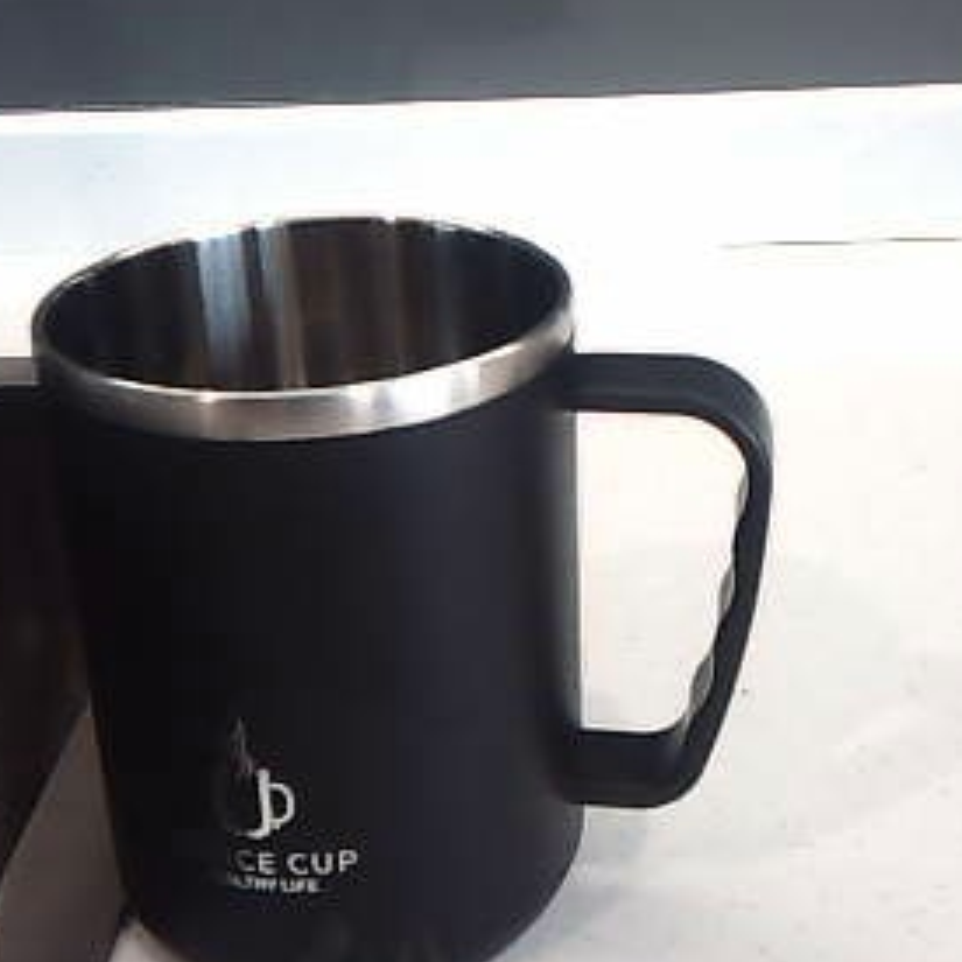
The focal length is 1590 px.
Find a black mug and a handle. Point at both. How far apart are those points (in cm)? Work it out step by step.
Black mug: pixel (309, 418), depth ≈ 21.3 cm
Handle: pixel (620, 767), depth ≈ 26.7 cm
Difference in the image plane ≈ 7.5 cm
Depth difference = 26.7 - 21.3 = 5.4 cm
Straight-line distance = √(difference in the image plane² + depth difference²) = √(7.5² + 5.4²) = 9.2 cm
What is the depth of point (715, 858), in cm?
28.9
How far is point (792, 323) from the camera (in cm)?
54.1
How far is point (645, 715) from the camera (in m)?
0.331
